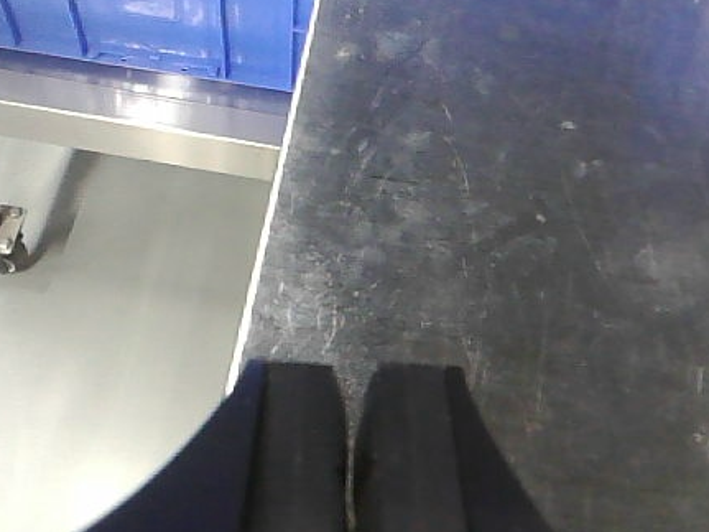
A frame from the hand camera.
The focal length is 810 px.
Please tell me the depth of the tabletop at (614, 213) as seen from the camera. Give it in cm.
27.0 centimeters.
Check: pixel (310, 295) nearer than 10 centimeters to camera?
No.
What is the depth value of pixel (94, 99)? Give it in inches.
30.5 inches.
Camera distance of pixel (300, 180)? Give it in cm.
26.6 centimeters.
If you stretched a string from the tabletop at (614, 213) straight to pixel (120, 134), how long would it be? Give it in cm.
60.3 centimeters.
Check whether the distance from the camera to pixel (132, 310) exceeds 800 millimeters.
Yes.
